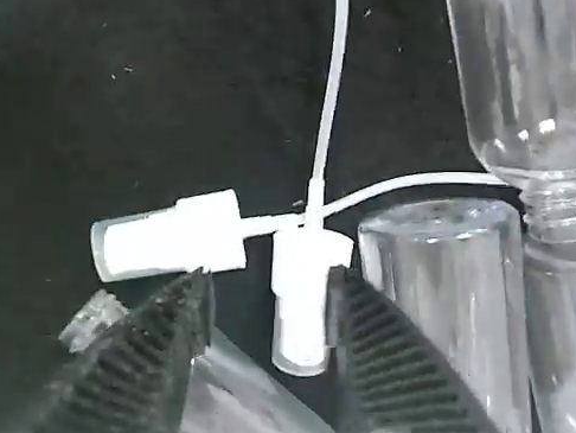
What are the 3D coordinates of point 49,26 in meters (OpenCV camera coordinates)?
(-0.067, -0.054, 0.149)

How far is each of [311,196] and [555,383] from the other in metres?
0.086

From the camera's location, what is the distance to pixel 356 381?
0.313 ft

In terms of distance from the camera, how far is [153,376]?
0.096m

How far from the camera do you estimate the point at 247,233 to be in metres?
0.163

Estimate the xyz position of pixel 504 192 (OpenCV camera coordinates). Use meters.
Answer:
(0.066, -0.007, 0.171)

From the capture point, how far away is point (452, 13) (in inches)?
5.86

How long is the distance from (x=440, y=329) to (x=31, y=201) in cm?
12.2

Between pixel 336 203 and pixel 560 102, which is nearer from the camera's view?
pixel 560 102

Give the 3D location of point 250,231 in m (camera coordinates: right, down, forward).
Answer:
(-0.011, 0.005, 0.163)

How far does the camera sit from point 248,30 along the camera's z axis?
0.154 meters

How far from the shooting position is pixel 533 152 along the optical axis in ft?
0.466

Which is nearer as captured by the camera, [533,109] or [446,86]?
[533,109]

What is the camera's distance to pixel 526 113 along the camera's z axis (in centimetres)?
14.0

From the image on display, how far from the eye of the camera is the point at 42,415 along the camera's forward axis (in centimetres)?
8.4

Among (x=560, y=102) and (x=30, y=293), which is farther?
(x=30, y=293)

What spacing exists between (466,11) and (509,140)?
3.5 centimetres

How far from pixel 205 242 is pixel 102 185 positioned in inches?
1.49

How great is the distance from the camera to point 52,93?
15.3cm

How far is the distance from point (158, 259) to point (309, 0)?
8.5cm

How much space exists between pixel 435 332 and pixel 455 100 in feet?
0.226
